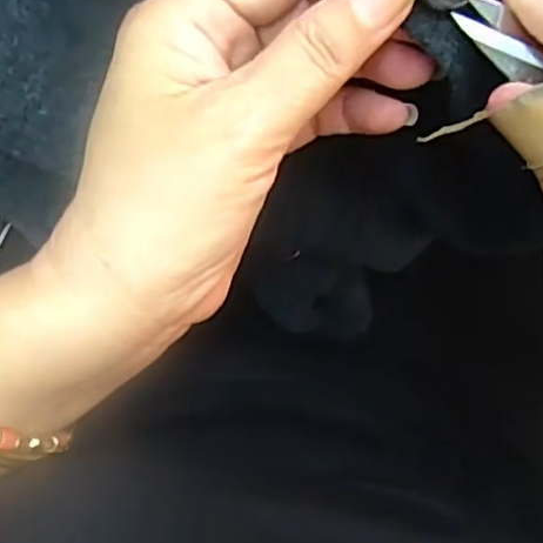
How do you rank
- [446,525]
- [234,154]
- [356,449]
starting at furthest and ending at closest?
1. [356,449]
2. [446,525]
3. [234,154]

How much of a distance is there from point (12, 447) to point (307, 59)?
0.140m

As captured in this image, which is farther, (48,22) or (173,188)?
(48,22)

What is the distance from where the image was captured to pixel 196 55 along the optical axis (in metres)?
0.192

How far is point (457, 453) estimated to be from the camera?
320 mm

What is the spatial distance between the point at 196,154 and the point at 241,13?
45mm

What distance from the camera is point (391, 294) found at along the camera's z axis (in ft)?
1.241

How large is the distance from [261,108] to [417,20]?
52mm

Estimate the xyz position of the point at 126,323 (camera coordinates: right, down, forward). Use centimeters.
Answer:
(-3.9, 1.4, 19.6)

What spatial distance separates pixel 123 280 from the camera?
189 mm

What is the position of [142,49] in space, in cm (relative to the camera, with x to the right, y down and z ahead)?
(-3.3, -5.7, 19.0)

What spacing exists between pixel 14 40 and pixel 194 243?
0.355 feet

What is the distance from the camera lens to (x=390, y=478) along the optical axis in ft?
0.899

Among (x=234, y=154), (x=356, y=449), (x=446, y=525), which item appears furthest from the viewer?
(x=356, y=449)

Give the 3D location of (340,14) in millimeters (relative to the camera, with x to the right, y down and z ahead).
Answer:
(18, -66, 187)

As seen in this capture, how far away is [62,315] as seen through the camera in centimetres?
19.4

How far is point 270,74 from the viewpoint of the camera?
7.26 inches

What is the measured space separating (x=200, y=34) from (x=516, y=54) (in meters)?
0.084

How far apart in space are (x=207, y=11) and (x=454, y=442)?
0.228m

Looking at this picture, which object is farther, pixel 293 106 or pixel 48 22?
pixel 48 22

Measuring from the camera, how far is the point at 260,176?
188 millimetres

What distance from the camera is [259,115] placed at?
180mm
